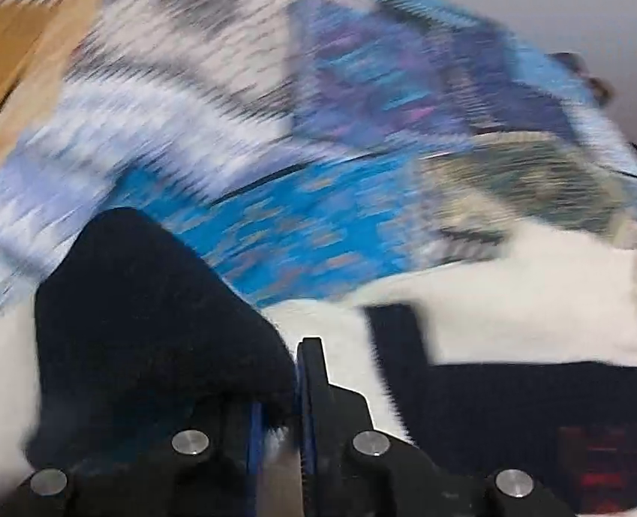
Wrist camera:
further back: the point at (350, 250) or the point at (27, 21) ... the point at (27, 21)
deeper object, the point at (518, 102) vs the point at (374, 311) ... the point at (518, 102)
farther one between the point at (459, 75) and the point at (104, 179) ... the point at (459, 75)
the point at (474, 364) distance from lens ... 23.1 cm
3D dist the point at (27, 21) to the point at (104, 179) ... 32.5 cm
